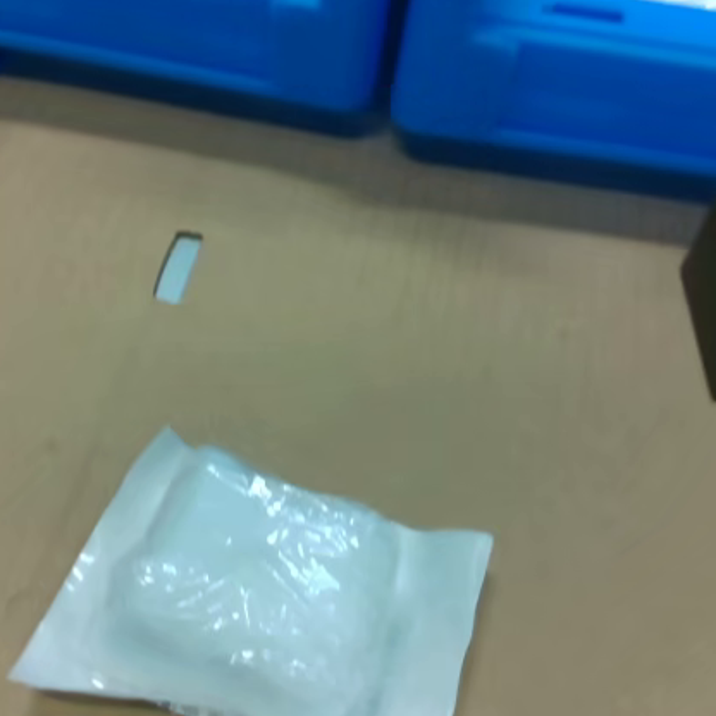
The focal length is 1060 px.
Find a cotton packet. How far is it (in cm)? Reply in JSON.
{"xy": [262, 629], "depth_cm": 20.1}
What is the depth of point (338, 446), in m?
0.26
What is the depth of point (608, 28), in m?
0.28
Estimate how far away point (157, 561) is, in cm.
20.4
